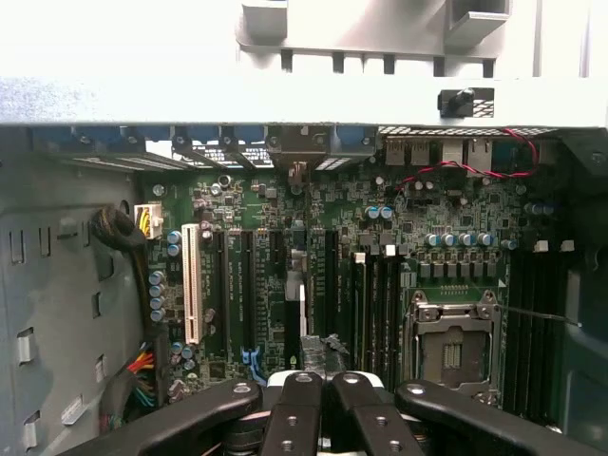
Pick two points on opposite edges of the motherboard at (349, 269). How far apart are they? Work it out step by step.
Real span ≈ 27.5 cm
Endpoints: (149, 268), (510, 271)
Span in the image = √((510 − 149)² + (271 − 268)²) = 361 px
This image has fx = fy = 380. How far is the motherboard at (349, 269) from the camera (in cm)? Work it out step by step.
Distance = focal length × real span / span in the image = 380 × 27.5 / 361 = 28.9 cm
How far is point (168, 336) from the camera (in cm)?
27.7
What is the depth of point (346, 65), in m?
0.287
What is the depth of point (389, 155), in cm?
26.0
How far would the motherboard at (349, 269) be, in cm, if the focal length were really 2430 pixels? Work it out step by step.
Distance = focal length × real span / span in the image = 2430 × 27.5 / 361 = 185.1 cm
